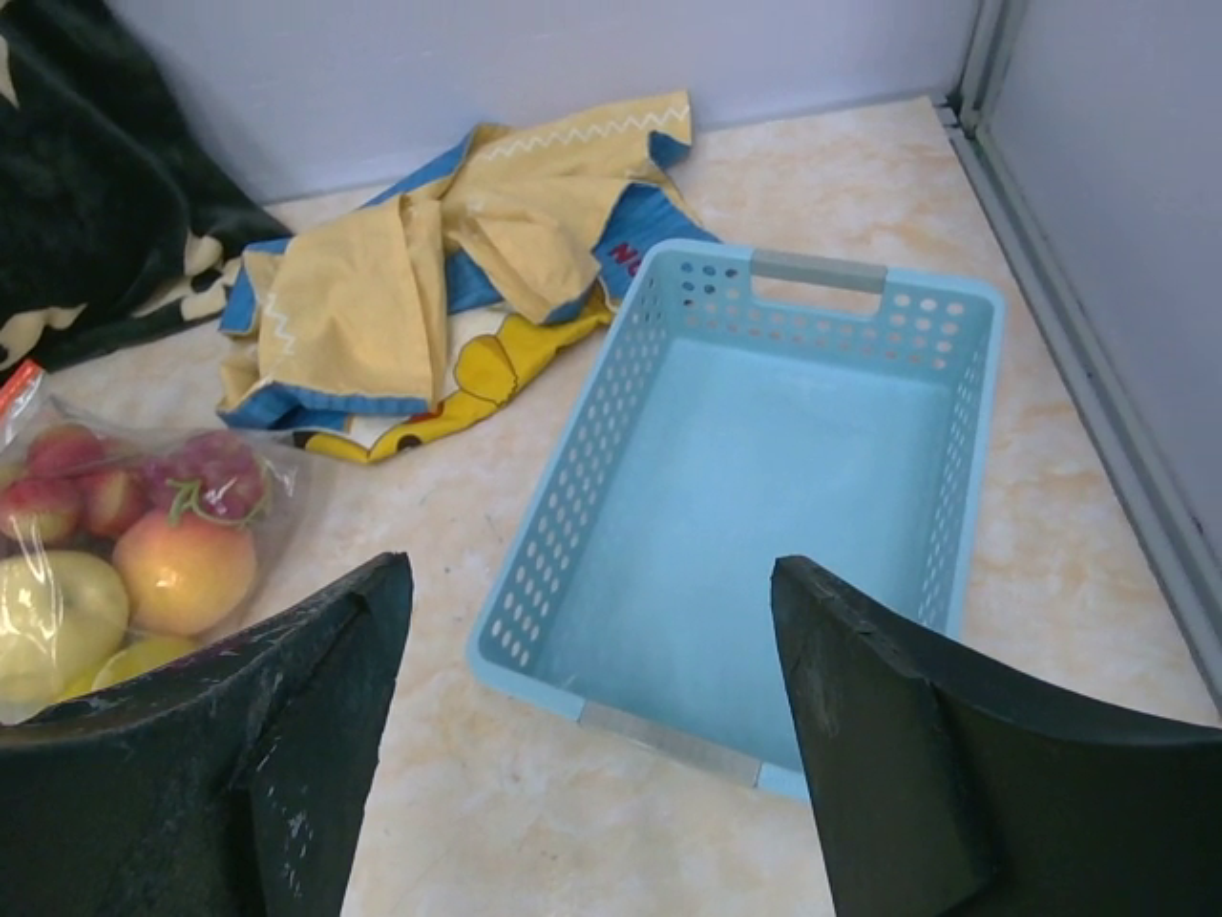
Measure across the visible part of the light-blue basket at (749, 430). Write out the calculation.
Physical size ~ 21.2 cm
Edge pixels: (570, 424), (967, 572)
Size in the image = sqrt((967 - 570)**2 + (572 - 424)**2) = 424 px
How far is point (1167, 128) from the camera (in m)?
0.423
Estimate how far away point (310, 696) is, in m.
0.098
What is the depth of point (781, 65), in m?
0.647
